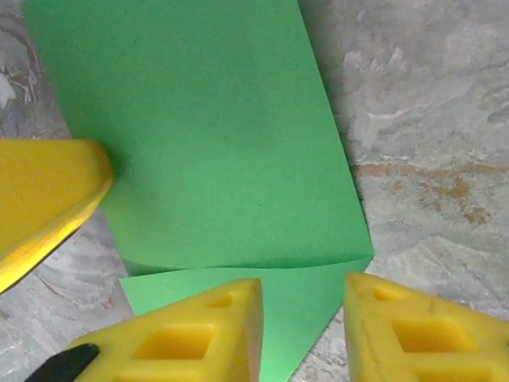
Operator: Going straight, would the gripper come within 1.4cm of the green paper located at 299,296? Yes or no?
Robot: no
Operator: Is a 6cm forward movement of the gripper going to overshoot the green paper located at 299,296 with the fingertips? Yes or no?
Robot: yes
